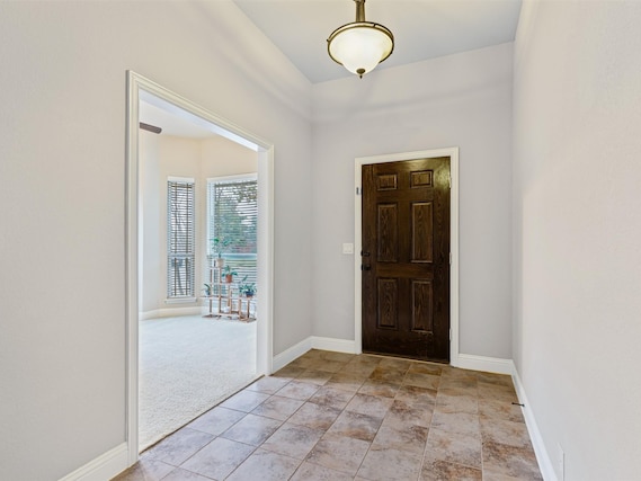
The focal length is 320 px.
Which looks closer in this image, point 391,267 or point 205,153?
point 391,267

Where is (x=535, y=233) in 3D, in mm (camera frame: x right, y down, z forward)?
(1387, -43, 2010)

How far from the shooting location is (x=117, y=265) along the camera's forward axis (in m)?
1.85

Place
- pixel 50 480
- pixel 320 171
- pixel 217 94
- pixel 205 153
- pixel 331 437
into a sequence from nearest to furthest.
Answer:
1. pixel 50 480
2. pixel 331 437
3. pixel 217 94
4. pixel 320 171
5. pixel 205 153

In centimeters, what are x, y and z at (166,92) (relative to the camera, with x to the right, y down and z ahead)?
(-97, -94, 211)

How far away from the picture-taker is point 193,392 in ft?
9.16

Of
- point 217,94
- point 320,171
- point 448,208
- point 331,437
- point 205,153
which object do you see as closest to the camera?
point 331,437

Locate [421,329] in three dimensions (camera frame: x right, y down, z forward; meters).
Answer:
(1.09, 0.95, 3.39)

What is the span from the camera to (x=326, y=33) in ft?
9.78

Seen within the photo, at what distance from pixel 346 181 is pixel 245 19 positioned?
180cm

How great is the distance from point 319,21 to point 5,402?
3.22 meters

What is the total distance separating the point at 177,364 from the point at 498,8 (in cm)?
444

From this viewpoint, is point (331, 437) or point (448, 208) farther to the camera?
point (448, 208)

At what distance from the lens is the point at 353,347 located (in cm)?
368

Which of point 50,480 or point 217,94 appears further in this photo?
point 217,94

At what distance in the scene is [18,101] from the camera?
1.45 m

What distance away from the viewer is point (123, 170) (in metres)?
1.87

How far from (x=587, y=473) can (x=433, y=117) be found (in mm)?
3098

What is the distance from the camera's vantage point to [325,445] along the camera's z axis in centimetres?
201

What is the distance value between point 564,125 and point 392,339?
2.69m

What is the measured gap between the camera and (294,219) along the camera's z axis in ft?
11.7

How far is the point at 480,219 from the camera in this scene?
3145mm

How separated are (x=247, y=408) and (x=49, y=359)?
1.39 metres
